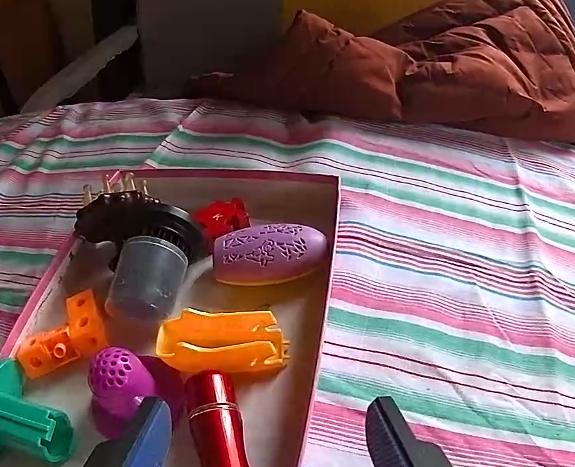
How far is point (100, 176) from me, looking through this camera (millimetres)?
Around 384 millimetres
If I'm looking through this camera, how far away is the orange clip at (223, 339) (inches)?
Around 8 inches
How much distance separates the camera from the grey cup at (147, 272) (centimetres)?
Around 22 centimetres
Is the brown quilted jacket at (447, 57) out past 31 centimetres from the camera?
Yep
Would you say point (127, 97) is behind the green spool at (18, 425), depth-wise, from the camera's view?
Yep
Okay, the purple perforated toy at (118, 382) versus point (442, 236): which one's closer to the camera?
The purple perforated toy at (118, 382)
